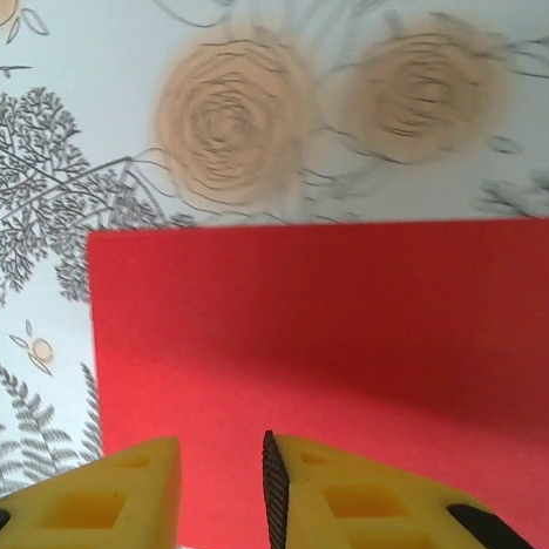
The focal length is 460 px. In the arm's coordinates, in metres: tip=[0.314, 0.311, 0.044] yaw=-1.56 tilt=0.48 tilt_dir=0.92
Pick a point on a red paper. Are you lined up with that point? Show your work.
Red paper: at (367, 329)
Where the gripper would land: (266, 399)
Error right in the picture ≈ 0.024 m
Error up in the picture ≈ 0.022 m
Picture right, in the arm's axes = (cos(yaw), sin(yaw)) = (cos(-1.56), sin(-1.56)) = (0.011, -1.000)
Picture up, in the arm's axes = (-sin(yaw), cos(yaw)) = (1.000, 0.011)
Move = error right · picture right + error up · picture up = 0.024 · (0.011, -1.000) + 0.022 · (1.000, 0.011) = (0.022, -0.024) m
Goal = tip + move = (0.314, 0.311) + (0.022, -0.024) = (0.336, 0.287) m
Distance to move = √(0.022² + (-0.024)²) = 0.033 m
Lined up (within 0.02 m)? 0.033 ≥ 0.02, so no
